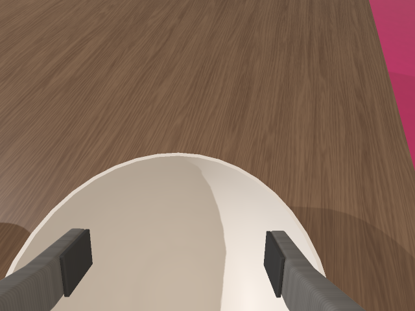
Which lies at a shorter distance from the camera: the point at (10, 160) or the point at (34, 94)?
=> The point at (10, 160).
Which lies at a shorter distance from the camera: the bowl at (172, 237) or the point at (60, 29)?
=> The bowl at (172, 237).
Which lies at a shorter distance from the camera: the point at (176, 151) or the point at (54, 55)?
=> The point at (176, 151).
